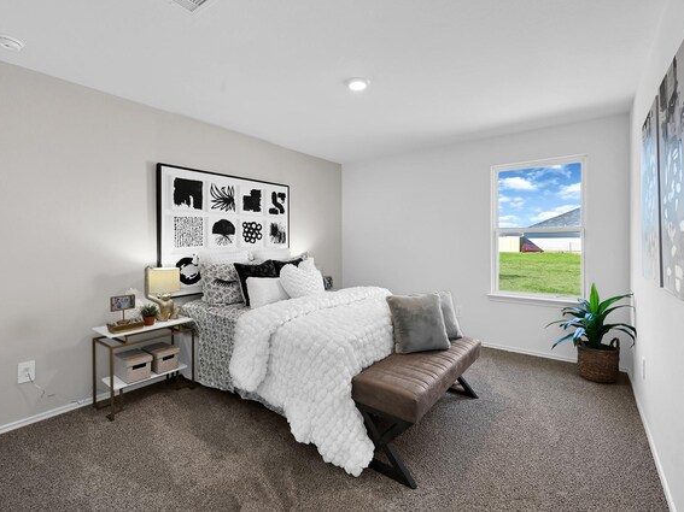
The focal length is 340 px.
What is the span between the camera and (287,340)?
2.28 metres

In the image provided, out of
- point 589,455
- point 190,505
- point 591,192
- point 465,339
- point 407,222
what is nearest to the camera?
point 190,505

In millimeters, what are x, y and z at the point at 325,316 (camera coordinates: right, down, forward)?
(-126, 446, 2520)

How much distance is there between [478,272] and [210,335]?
3093mm

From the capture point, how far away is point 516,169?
13.2 ft

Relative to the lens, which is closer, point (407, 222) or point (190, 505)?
point (190, 505)

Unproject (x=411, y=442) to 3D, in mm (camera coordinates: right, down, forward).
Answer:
(441, 1183, 2171)

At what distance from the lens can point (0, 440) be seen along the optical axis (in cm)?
219

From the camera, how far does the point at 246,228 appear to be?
3898 mm

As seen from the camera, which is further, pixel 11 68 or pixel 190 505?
pixel 11 68

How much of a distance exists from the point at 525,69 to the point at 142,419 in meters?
3.75

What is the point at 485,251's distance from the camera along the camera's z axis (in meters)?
4.13

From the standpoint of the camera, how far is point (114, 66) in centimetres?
237

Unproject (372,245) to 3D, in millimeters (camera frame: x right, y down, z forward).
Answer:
(443, -159, 5064)

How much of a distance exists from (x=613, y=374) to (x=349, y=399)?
256 centimetres

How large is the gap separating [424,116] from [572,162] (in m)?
1.71

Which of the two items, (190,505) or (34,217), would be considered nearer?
(190,505)

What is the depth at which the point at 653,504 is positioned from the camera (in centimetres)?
169

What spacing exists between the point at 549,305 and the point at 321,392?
295 centimetres

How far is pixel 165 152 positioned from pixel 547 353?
443 cm

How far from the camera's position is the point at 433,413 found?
8.31 ft

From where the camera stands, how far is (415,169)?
461cm

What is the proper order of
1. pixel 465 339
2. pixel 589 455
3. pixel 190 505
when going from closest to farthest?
1. pixel 190 505
2. pixel 589 455
3. pixel 465 339
